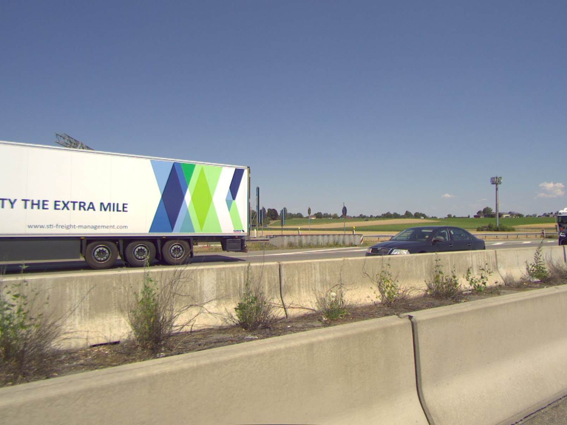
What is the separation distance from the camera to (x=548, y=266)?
8.65 meters

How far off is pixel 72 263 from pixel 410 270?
1242cm

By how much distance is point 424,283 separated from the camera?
6.87 m

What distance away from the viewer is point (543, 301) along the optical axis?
3295mm

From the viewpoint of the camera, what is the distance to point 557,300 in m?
3.45

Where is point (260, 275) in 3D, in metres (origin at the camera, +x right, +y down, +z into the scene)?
(-0.35, 0.89, 5.15)

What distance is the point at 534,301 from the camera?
3.22 metres

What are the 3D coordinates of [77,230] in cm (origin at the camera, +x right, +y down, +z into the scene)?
(-707, 59, 1188)

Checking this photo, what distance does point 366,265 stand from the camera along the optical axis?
6.29 meters

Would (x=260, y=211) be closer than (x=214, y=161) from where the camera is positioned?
No

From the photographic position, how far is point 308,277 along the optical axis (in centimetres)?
569

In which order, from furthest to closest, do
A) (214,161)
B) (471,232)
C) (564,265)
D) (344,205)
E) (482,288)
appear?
(344,205), (214,161), (471,232), (564,265), (482,288)

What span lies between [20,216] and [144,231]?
378cm

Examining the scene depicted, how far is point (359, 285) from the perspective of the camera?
6.14m

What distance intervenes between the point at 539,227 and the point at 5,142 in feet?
191

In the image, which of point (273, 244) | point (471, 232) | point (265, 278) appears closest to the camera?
point (265, 278)

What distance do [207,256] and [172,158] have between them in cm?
465

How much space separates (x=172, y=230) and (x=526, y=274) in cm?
1133

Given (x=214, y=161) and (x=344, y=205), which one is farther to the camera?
(x=344, y=205)

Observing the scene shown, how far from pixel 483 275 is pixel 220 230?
9.89 metres

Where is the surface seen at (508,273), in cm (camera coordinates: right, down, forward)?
(532, 140, 833)

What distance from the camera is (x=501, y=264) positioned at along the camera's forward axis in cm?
857
